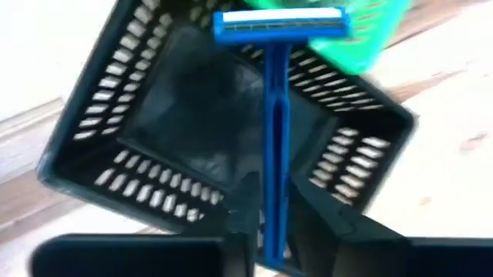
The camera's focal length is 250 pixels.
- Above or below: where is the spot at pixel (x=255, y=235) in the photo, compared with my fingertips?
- below
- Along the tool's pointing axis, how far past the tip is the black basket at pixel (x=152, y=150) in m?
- 0.053 metres
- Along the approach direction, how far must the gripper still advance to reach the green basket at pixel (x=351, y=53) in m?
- 0.031 metres
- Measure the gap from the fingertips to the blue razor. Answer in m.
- 0.063 metres
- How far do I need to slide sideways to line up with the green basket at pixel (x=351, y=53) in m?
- right 0.040 metres
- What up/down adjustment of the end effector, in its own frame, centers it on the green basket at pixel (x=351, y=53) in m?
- up 0.054 metres
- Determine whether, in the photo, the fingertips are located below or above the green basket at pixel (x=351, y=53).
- below
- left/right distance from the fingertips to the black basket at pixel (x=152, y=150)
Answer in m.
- left 0.072 metres
